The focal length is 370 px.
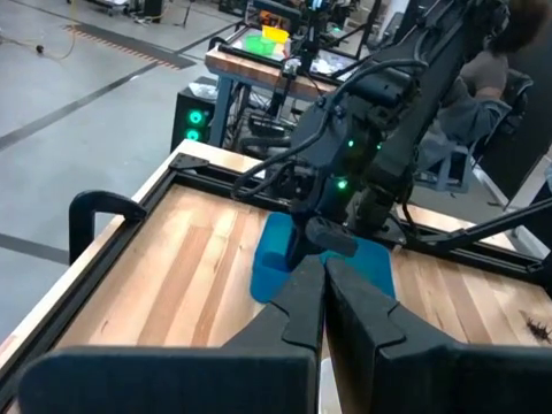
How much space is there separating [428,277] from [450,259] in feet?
0.301

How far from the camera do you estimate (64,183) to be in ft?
6.635

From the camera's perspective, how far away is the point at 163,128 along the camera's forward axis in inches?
113.19

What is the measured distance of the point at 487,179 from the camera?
11.784 ft

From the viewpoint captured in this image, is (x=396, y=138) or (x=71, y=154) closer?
(x=396, y=138)

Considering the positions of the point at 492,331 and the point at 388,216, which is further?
the point at 388,216

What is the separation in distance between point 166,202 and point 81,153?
1.991 meters

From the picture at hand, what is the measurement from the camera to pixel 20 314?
1320mm

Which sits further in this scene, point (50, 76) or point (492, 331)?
point (50, 76)

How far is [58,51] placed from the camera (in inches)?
143.59

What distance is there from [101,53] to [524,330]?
173.23 inches

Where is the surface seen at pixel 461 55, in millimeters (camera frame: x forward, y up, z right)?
(520, 216, 266)

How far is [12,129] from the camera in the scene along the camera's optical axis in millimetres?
2348

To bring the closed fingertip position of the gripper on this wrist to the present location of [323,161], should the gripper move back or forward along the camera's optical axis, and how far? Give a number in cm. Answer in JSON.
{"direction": "forward", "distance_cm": 28.0}

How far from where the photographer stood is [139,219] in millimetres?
538

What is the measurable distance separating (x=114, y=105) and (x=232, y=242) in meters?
2.823

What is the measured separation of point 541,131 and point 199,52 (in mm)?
4020

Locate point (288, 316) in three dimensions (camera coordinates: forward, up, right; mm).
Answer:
(68, -20, 2)

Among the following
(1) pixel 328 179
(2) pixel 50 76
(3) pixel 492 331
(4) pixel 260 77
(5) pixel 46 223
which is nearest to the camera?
(1) pixel 328 179

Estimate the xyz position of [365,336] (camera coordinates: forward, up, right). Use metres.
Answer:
(0.066, -0.023, 0.016)

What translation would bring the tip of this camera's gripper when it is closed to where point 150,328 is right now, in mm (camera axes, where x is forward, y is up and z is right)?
(308, -115, -154)

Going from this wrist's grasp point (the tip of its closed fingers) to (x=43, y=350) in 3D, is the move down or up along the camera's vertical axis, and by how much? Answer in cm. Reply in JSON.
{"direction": "down", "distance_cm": 11.6}

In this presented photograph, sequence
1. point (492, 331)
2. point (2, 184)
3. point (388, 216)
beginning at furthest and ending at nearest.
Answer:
1. point (2, 184)
2. point (388, 216)
3. point (492, 331)

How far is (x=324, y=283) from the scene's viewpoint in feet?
0.279

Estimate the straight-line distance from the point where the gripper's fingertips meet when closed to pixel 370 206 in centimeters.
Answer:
56.5

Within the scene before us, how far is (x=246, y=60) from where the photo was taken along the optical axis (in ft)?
5.445

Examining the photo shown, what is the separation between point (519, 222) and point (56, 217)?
185.6cm
